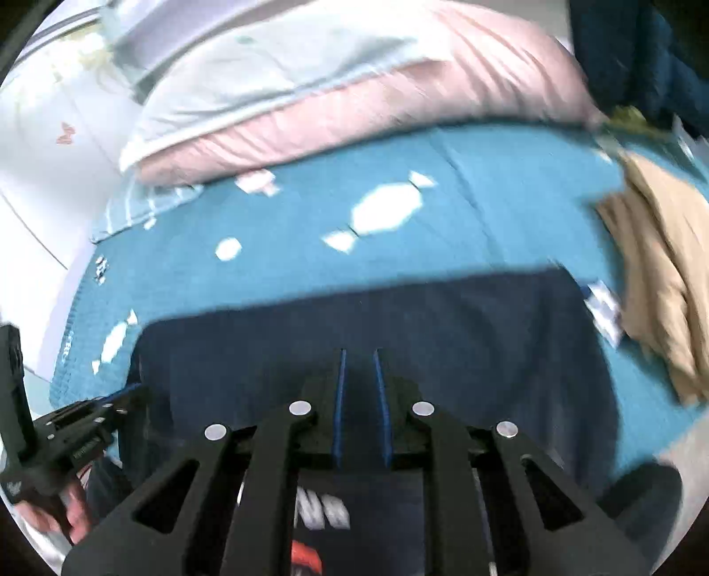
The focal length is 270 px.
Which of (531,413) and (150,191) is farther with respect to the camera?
(150,191)

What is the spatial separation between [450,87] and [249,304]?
44.3 cm

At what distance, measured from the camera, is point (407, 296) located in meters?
0.234

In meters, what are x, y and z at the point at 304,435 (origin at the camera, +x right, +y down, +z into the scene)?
(-0.014, 0.042, 0.071)

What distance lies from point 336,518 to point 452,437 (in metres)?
0.166

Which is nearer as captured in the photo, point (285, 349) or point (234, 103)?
point (285, 349)

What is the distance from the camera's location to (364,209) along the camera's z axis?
1.077 feet

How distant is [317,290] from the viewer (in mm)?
275

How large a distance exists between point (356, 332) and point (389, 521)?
0.160 metres

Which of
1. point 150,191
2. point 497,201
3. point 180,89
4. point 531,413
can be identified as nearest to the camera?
point 531,413

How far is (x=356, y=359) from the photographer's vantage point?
21.8 centimetres

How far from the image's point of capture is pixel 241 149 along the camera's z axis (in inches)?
17.46

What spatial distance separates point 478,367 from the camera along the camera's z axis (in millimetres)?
182

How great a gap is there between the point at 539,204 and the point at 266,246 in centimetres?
35.0

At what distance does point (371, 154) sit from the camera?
39.6 centimetres

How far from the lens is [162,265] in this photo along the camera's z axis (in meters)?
0.395

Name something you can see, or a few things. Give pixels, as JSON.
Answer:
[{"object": "beige garment", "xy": [655, 275]}]

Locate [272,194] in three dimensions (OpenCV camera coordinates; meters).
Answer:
(-0.128, -0.154, 0.404)
